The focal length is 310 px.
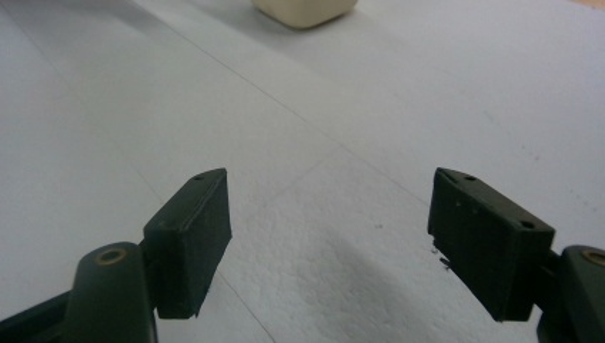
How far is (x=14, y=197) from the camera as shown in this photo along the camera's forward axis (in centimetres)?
15.5

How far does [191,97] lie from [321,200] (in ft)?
0.377

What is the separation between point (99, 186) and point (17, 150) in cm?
6.2

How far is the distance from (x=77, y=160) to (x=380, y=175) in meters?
0.165

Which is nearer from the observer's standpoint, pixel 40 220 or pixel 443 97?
pixel 40 220

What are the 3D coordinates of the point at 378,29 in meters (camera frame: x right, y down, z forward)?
(0.064, -0.119, 0.259)

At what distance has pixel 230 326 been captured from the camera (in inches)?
4.62

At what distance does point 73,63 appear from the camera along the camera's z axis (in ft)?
0.751

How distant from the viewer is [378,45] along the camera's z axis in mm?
244

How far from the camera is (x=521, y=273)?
6.7 centimetres

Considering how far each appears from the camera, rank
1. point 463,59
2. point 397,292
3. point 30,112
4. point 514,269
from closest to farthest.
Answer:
point 514,269 → point 397,292 → point 30,112 → point 463,59

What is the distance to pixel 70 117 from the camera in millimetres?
192

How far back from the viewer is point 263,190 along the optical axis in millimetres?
156

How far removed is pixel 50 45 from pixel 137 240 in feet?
0.689

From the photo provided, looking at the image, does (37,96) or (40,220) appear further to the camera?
(37,96)

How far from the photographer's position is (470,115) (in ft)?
0.630

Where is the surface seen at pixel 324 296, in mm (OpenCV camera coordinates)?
(9, 50, 124)

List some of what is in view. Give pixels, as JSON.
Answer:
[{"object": "cup", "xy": [303, 12]}]
